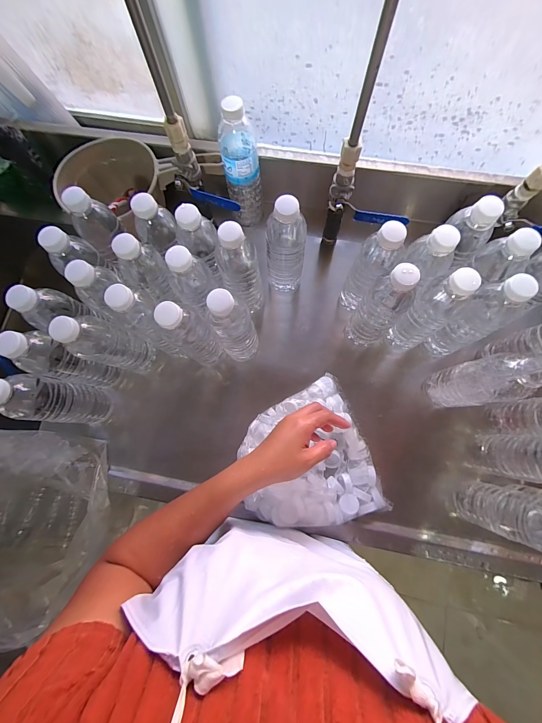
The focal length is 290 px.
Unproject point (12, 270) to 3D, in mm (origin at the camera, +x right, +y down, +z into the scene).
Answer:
(-912, -319, 1039)

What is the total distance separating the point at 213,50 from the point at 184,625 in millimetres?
741

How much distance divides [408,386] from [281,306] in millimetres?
285

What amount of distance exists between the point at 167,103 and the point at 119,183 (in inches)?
11.17

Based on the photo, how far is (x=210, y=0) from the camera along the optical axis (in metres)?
0.420

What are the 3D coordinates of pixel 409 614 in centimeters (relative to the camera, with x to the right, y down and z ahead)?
(12.1, 22.1, 25.8)

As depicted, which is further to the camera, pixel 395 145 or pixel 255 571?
pixel 395 145

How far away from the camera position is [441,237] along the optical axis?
0.354 metres

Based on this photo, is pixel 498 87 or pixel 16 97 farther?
pixel 16 97

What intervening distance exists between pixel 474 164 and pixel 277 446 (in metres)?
0.634

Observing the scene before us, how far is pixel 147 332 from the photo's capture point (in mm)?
491

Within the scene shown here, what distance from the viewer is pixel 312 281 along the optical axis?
684mm

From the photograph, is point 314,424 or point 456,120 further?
point 456,120

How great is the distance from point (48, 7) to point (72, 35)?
39 millimetres

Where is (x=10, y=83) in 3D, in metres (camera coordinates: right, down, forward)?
(-0.448, -0.476, 0.506)

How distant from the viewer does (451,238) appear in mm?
353

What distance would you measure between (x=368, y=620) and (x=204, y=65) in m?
0.776

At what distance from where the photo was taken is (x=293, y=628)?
0.226m

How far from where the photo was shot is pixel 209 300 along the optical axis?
0.344 meters

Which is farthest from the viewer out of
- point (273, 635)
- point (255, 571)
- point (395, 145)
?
point (395, 145)

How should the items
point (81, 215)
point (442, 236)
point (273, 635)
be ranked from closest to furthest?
1. point (273, 635)
2. point (442, 236)
3. point (81, 215)

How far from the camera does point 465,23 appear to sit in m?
0.382

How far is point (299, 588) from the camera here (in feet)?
0.807
